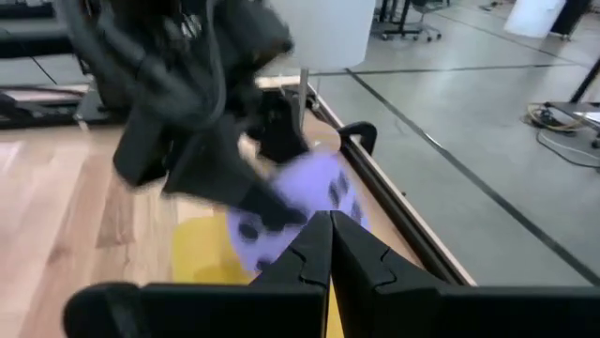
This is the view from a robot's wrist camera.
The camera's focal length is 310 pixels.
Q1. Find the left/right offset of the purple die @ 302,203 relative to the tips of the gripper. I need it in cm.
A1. 1.0 cm to the left

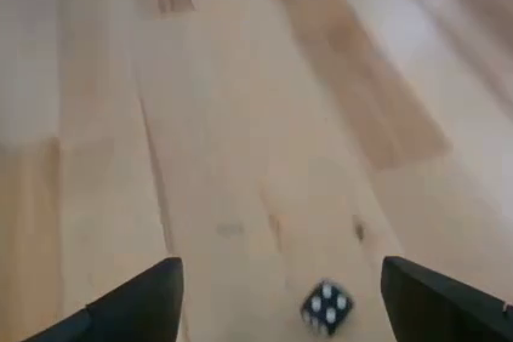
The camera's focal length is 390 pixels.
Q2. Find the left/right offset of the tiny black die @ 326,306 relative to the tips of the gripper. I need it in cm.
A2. 1.6 cm to the right

